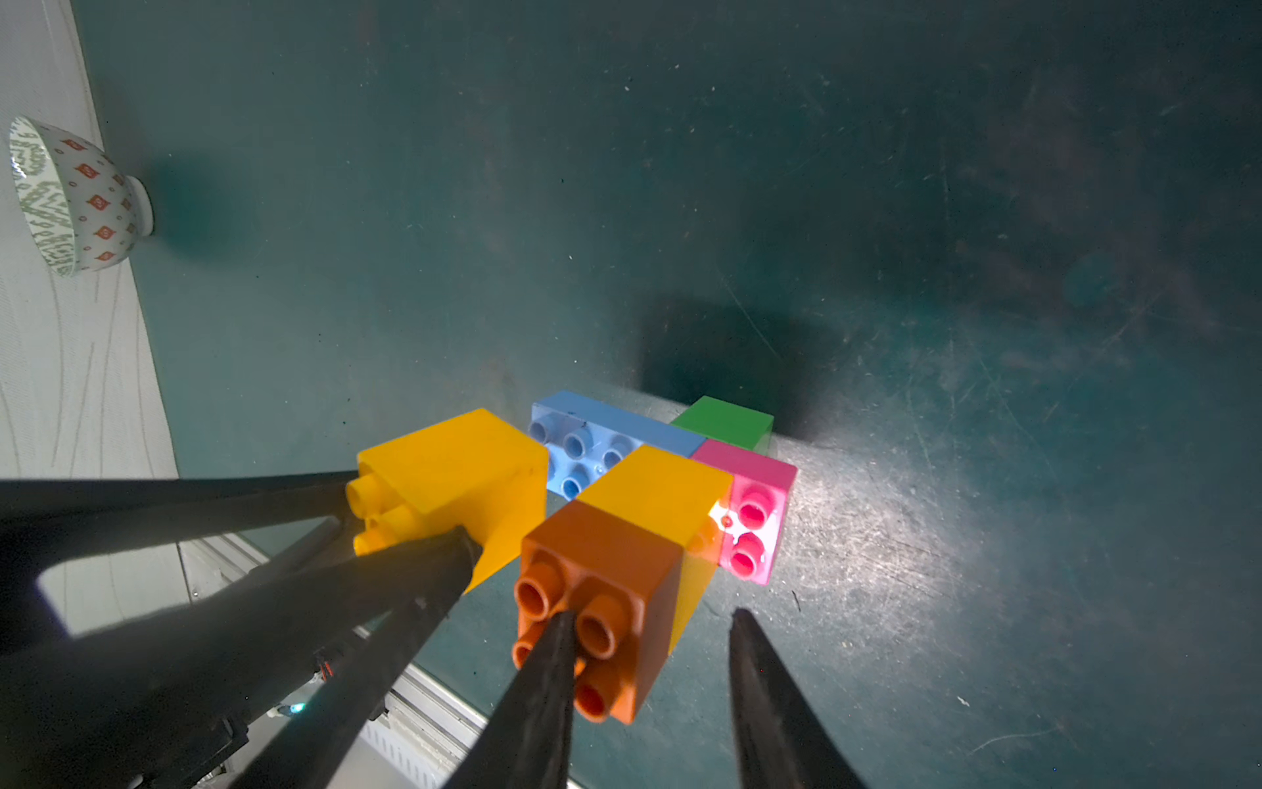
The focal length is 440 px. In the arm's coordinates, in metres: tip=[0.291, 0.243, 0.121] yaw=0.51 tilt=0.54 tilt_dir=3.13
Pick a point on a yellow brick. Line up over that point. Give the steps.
Yellow brick: at (462, 472)
Going straight down, the gripper lands at: (641, 641)
Error right in the picture ≈ -0.056 m
Error up in the picture ≈ 0.025 m
Picture right, in the arm's axes = (cos(yaw), sin(yaw)) = (cos(0.51), sin(0.51)) = (0.873, 0.488)
Picture up, in the arm's axes = (-sin(yaw), cos(yaw)) = (-0.488, 0.873)
Move = error right · picture right + error up · picture up = -0.056 · (0.873, 0.488) + 0.025 · (-0.488, 0.873) = (-0.061, -0.006) m
Goal = tip + move = (0.291, 0.243) + (-0.061, -0.006) = (0.230, 0.237) m
Distance to move = √((-0.061)² + (-0.006)²) = 0.061 m
Lined up already (within 0.02 m)? 0.061 ≥ 0.02, so no
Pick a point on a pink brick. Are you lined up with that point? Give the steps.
Pink brick: at (764, 478)
Going straight down, the gripper lands at: (641, 641)
Error right in the picture ≈ 0.013 m
Error up in the picture ≈ 0.018 m
Picture right, in the arm's axes = (cos(yaw), sin(yaw)) = (cos(0.51), sin(0.51)) = (0.873, 0.488)
Picture up, in the arm's axes = (-sin(yaw), cos(yaw)) = (-0.488, 0.873)
Move = error right · picture right + error up · picture up = 0.013 · (0.873, 0.488) + 0.018 · (-0.488, 0.873) = (0.003, 0.022) m
Goal = tip + move = (0.291, 0.243) + (0.003, 0.022) = (0.294, 0.265) m
Distance to move = √(0.003² + 0.022²) = 0.022 m
Lined up (within 0.02 m)? 0.022 ≥ 0.02, so no
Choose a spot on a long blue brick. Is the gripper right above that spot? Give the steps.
Long blue brick: at (589, 434)
Going straight down, the gripper lands at: (641, 641)
Error right in the picture ≈ -0.049 m
Error up in the picture ≈ 0.022 m
Picture right, in the arm's axes = (cos(yaw), sin(yaw)) = (cos(0.51), sin(0.51)) = (0.873, 0.488)
Picture up, in the arm's axes = (-sin(yaw), cos(yaw)) = (-0.488, 0.873)
Move = error right · picture right + error up · picture up = -0.049 · (0.873, 0.488) + 0.022 · (-0.488, 0.873) = (-0.054, -0.005) m
Goal = tip + move = (0.291, 0.243) + (-0.054, -0.005) = (0.237, 0.238) m
Distance to move = √((-0.054)² + (-0.005)²) = 0.054 m
Lined up (within 0.02 m)? 0.054 ≥ 0.02, so no
